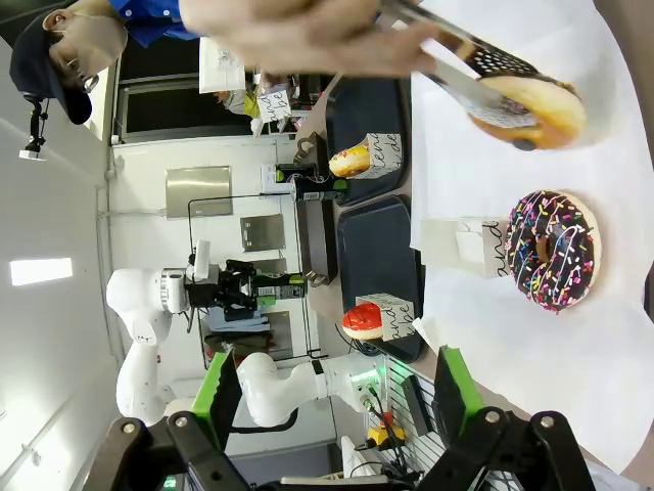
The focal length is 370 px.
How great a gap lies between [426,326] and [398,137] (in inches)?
11.07

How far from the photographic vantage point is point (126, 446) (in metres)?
0.077

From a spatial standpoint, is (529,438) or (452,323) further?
(452,323)

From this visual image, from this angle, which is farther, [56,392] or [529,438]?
[56,392]

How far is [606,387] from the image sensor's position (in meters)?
0.217

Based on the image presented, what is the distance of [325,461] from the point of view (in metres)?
4.558

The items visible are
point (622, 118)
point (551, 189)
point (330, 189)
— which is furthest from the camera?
point (330, 189)

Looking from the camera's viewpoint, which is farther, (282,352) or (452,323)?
(282,352)

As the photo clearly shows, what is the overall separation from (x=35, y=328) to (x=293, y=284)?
2.821 metres

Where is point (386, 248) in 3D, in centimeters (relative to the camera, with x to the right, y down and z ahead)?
(10.0, -0.8, 62.1)

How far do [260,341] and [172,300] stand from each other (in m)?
3.915

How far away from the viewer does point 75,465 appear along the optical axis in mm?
2355

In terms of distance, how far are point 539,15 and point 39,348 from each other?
3.397 metres

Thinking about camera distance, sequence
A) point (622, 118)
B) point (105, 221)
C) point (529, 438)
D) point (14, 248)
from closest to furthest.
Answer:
point (529, 438)
point (622, 118)
point (14, 248)
point (105, 221)

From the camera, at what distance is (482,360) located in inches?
14.23

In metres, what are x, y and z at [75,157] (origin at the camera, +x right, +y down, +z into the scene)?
(-2.606, -0.988, 3.105)

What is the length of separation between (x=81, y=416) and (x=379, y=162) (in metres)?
3.678

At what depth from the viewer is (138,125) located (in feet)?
13.587

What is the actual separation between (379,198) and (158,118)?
454.4 centimetres

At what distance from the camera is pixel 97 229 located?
12.088 feet

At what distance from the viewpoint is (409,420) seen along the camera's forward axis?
0.898 m

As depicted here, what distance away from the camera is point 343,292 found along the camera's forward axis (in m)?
0.847

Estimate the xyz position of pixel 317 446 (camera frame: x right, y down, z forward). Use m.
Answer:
(-0.141, 2.616, 4.541)
